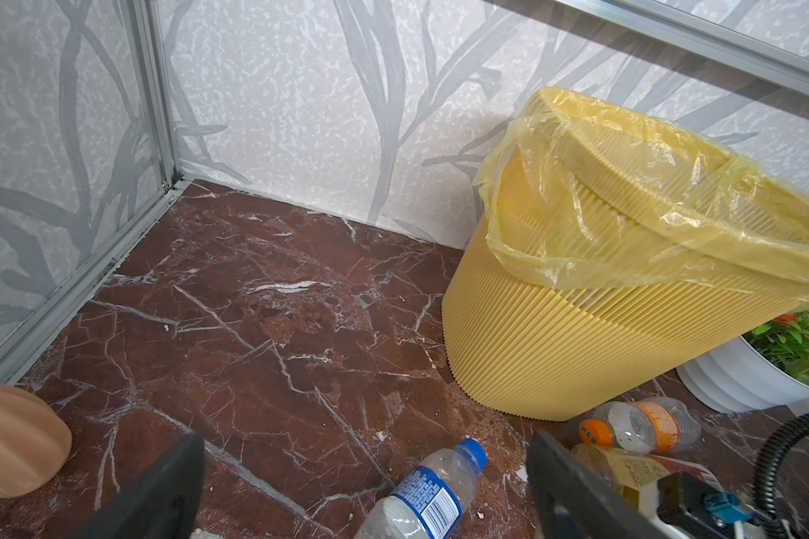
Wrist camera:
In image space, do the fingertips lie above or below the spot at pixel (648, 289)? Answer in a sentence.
In the 2D image, the fingertips are below the spot at pixel (648, 289).
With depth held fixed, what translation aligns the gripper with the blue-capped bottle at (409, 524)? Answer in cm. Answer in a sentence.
Before approaching the blue-capped bottle, the arm must first move 4.0 cm right and 21.1 cm down.
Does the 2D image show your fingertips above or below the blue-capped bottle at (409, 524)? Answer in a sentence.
In the 2D image, the fingertips are above the blue-capped bottle at (409, 524).
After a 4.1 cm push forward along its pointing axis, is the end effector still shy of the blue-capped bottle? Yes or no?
Yes.
